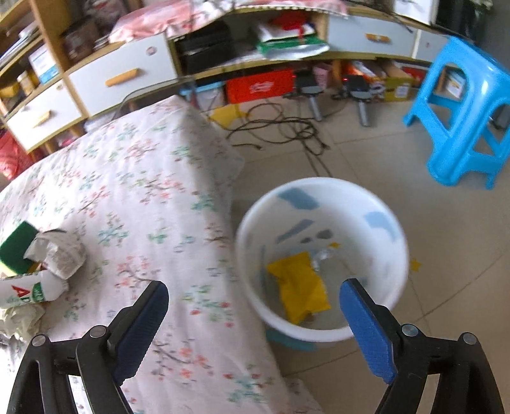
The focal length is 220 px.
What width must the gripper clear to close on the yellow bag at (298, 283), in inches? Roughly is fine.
That'd be about 3 in.
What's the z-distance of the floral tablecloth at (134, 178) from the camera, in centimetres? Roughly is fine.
I'd say 30 cm.
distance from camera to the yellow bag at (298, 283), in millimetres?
330 mm from the camera.
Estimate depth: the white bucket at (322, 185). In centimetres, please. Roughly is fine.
Approximately 29 cm.
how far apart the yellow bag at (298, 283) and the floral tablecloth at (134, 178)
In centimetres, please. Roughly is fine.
Best guess: 30 cm.
